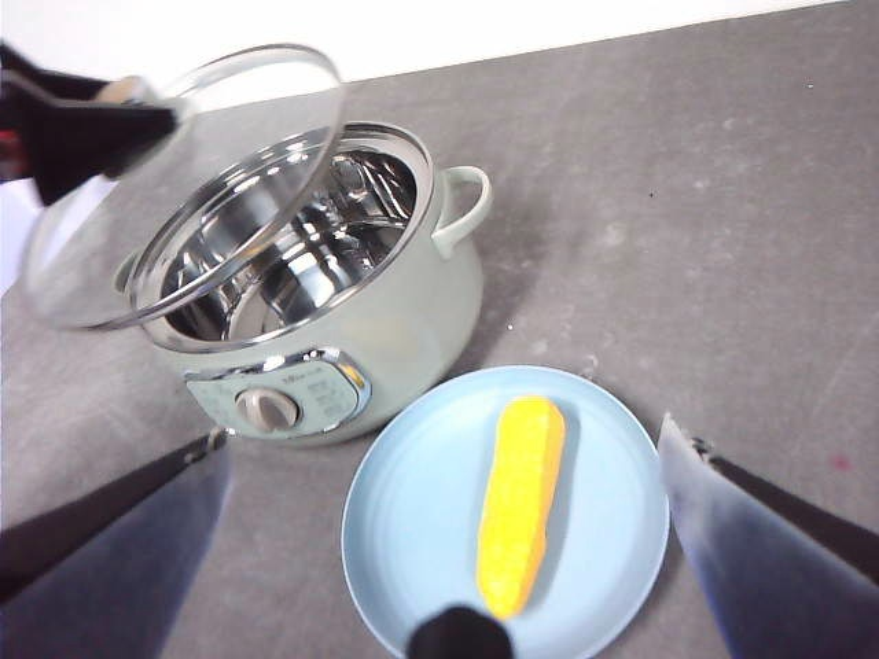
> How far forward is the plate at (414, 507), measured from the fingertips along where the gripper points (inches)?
8.8in
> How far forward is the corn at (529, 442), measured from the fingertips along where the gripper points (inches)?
8.2in
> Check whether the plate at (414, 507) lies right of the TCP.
No
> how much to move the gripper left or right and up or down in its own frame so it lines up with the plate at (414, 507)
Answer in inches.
Left: 0.9in; down: 7.3in
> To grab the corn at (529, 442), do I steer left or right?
Right
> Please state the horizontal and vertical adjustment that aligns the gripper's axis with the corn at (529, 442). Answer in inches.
Right: 1.9in; down: 5.0in
